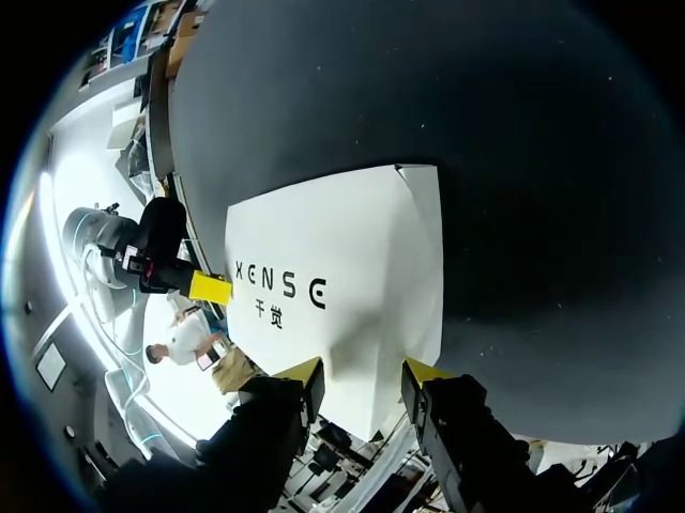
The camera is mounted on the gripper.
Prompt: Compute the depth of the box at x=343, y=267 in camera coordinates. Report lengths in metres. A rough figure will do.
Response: 0.11m

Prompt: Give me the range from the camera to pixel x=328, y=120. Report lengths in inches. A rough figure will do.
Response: 5in

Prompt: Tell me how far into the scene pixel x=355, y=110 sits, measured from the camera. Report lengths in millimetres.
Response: 115mm

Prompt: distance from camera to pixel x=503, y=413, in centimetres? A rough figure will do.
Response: 15cm

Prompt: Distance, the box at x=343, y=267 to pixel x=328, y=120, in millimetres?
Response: 107mm

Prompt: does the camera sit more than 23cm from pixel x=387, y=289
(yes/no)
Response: No

